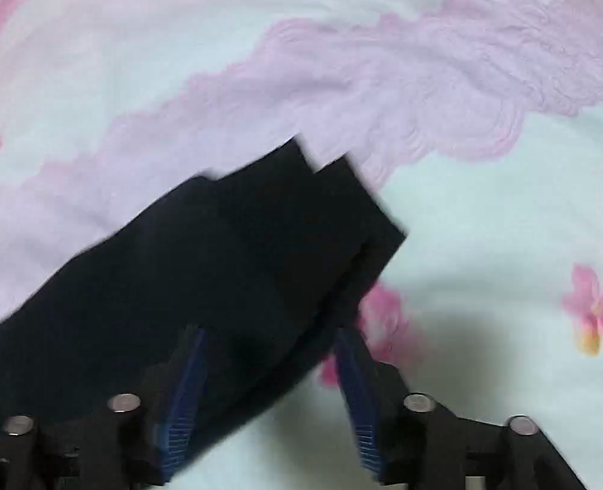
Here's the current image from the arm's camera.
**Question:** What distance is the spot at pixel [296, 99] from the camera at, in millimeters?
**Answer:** 220 millimeters

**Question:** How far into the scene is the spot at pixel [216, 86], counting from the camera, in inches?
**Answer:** 8.9 inches

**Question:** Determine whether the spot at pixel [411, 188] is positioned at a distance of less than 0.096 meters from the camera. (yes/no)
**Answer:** No

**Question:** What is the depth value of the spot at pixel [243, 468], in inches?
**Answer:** 7.3 inches

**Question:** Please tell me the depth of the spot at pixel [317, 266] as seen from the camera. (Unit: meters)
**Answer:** 0.181 meters

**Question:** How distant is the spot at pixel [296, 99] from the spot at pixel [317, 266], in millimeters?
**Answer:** 110 millimeters

